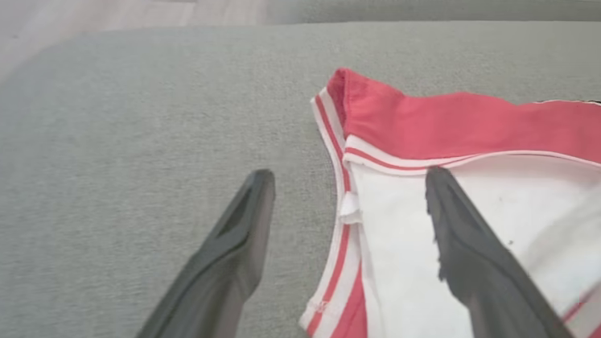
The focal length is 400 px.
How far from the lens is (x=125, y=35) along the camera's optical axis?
36.8 cm

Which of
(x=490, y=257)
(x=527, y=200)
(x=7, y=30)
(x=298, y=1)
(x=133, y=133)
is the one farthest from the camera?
(x=7, y=30)

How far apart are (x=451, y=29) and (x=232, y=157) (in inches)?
10.04

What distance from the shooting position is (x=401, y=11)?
50.8cm

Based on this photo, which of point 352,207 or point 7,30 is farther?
point 7,30

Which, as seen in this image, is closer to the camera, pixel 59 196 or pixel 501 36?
pixel 59 196

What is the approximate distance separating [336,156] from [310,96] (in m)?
0.068

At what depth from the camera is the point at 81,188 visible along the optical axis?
0.236 metres

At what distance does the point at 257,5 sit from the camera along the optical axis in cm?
115.4

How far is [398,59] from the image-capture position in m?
0.314

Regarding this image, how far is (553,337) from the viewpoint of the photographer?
0.058m

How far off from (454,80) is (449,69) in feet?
0.051

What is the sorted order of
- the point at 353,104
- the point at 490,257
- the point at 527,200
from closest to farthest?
the point at 490,257 < the point at 527,200 < the point at 353,104

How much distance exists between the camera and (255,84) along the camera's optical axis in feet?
0.962

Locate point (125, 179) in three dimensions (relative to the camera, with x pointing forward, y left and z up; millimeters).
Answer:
(238, 99, -5)

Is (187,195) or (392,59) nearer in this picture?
(187,195)

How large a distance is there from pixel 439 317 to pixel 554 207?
3.20 inches

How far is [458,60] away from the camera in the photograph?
309mm

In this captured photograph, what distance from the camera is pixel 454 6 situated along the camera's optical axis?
509 mm

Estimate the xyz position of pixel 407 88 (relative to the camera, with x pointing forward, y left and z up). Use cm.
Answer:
(28.0, -7.9, 5.9)

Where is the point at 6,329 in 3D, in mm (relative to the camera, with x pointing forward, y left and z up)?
(188, 127, -69)

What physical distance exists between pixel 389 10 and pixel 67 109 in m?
0.399

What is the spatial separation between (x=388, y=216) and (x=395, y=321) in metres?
0.047
